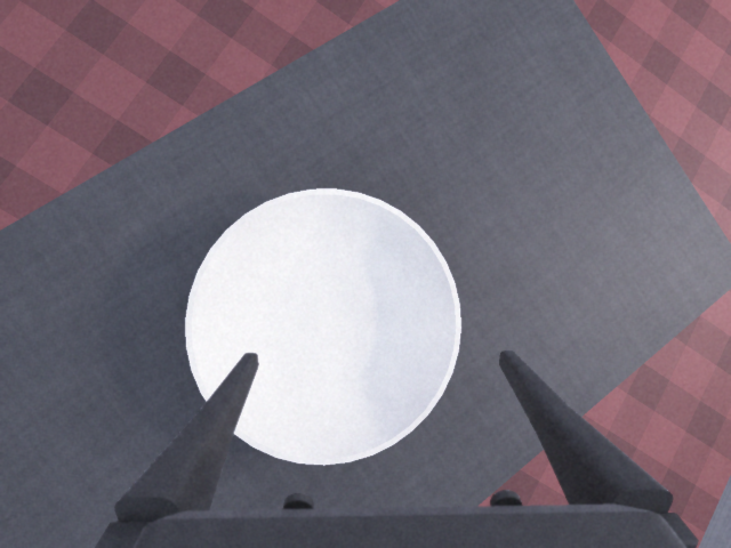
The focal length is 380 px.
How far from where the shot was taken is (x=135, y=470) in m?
0.220

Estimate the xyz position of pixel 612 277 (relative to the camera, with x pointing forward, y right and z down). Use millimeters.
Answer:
(271, 177, 3)

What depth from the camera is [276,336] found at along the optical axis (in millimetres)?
231

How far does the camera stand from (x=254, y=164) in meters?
0.239

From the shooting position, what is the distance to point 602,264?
10.64 inches

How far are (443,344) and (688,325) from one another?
0.199 metres

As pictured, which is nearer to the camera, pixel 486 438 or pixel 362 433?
pixel 362 433

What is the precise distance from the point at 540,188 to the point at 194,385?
0.857ft

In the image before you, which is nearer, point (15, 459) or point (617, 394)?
point (15, 459)

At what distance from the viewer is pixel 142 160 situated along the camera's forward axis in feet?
0.753

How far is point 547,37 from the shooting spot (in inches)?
10.78

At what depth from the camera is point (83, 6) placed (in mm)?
230

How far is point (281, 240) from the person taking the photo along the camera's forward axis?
225 mm

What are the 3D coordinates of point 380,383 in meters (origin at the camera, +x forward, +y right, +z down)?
(0.233, 0.009, 0.067)

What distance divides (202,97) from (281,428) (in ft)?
0.674

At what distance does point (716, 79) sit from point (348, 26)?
0.938 feet
